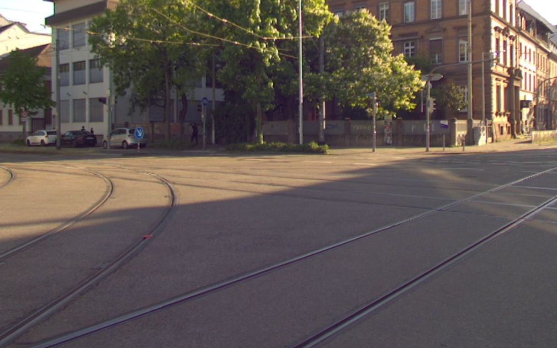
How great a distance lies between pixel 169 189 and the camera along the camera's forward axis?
47.4 ft

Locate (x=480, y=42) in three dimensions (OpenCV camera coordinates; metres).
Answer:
(17.58, -11.11, 46.93)

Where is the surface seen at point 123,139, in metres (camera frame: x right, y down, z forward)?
(-11.62, -2.53, 41.35)

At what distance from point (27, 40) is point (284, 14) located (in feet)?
190

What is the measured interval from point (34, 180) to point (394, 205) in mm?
12190

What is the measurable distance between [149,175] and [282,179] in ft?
16.8

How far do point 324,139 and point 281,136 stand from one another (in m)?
3.18

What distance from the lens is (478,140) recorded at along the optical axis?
1623 inches

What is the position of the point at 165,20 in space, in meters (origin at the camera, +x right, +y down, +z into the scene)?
(-7.41, -9.84, 35.61)

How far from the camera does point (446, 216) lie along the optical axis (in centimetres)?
924

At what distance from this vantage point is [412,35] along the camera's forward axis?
51.0 metres

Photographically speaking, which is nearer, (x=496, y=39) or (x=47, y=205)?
(x=47, y=205)

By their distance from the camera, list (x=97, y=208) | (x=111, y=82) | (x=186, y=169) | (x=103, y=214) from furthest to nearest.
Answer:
(x=111, y=82)
(x=186, y=169)
(x=97, y=208)
(x=103, y=214)

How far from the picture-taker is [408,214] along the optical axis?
31.4ft

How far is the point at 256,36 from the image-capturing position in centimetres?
3050

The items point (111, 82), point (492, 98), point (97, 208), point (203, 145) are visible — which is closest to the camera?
point (97, 208)

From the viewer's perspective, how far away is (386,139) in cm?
3719

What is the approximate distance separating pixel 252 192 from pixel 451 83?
131ft

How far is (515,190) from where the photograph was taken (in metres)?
12.8

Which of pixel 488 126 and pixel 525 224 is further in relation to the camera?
pixel 488 126

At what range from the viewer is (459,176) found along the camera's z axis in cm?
1697

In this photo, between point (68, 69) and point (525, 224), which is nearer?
point (525, 224)

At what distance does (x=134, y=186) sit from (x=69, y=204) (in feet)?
12.1
